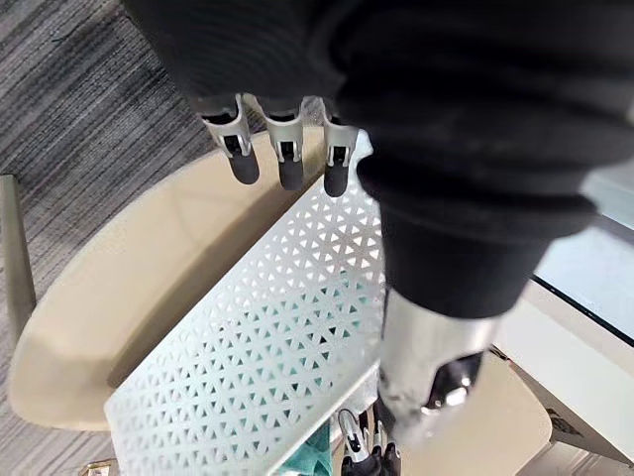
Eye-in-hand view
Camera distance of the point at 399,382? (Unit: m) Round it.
The depth is 0.10 m.
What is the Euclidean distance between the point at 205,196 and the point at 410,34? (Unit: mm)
roughly 185 mm
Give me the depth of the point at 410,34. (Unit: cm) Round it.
About 4 cm from the camera.
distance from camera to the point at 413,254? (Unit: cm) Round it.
Maybe 7 cm.
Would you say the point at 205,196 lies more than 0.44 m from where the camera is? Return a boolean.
False
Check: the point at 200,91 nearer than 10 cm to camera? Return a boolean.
True
